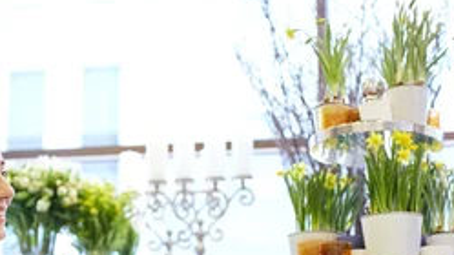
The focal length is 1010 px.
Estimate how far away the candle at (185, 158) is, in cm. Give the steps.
Edge pixels: (184, 140), (184, 180)
Physical size ≈ 16.4 cm
Size in pixels = 180 - 140 = 40 px
Distance = focal length × physical size / size in pixels = 1010 × 16.4 / 40 = 414.1 cm
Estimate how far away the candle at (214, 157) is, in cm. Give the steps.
Edge pixels: (214, 139), (214, 179)
Physical size ≈ 16.4 cm
Size in pixels = 179 - 139 = 40 px
Distance = focal length × physical size / size in pixels = 1010 × 16.4 / 40 = 414.1 cm
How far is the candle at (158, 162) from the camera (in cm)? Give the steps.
Edge pixels: (156, 141), (156, 182)
Physical size ≈ 16.9 cm
Size in pixels = 182 - 141 = 41 px
Distance = focal length × physical size / size in pixels = 1010 × 16.9 / 41 = 416.3 cm
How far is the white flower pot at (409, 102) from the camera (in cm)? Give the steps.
Edge pixels: (385, 96), (428, 96)
Physical size ≈ 10.1 cm
Size in pixels = 428 - 385 = 43 px
Distance = focal length × physical size / size in pixels = 1010 × 10.1 / 43 = 237.2 cm
